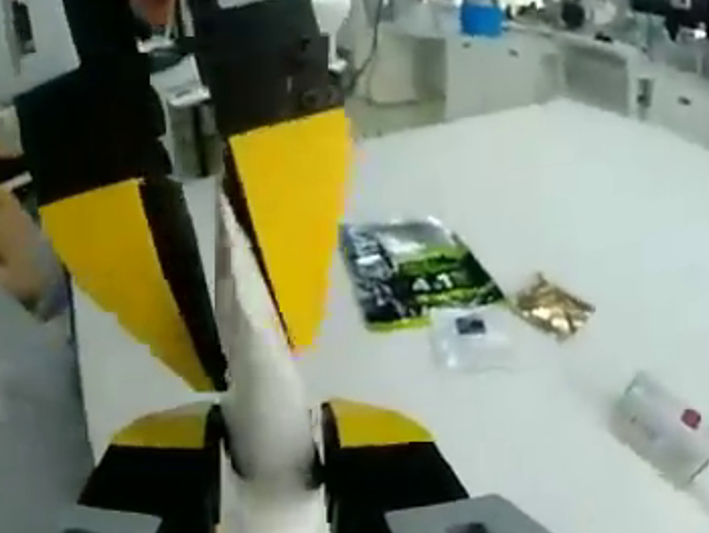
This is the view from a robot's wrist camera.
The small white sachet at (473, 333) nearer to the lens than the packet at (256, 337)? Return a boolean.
false
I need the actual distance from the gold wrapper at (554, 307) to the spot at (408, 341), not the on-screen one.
13.1 cm
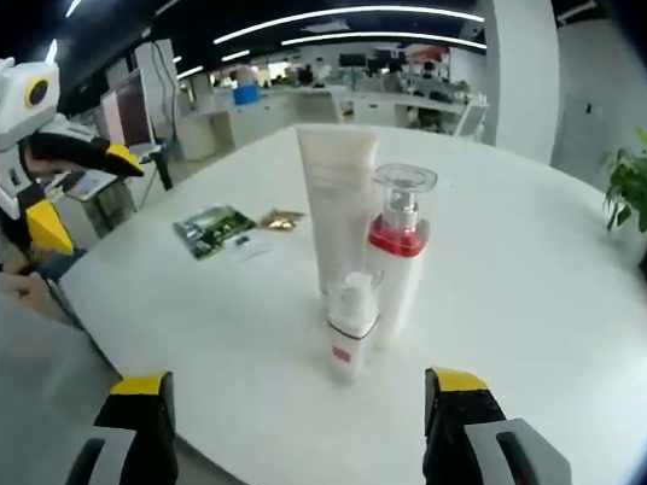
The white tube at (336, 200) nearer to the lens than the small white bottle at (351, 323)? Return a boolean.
false
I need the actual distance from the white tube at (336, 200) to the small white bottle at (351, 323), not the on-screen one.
8.9 cm
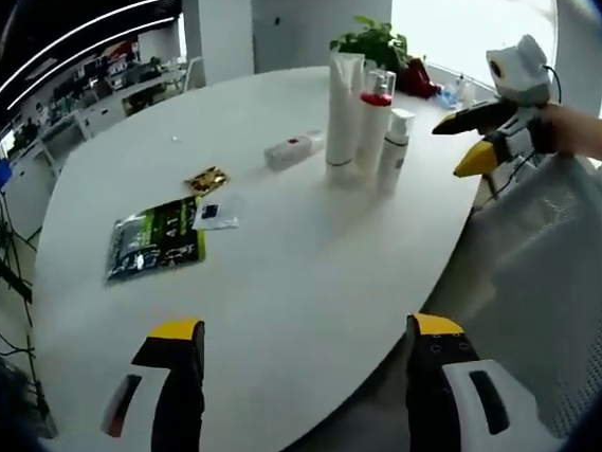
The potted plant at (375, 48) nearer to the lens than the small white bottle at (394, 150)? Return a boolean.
false
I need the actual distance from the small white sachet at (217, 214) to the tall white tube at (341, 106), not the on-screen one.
21.1 cm
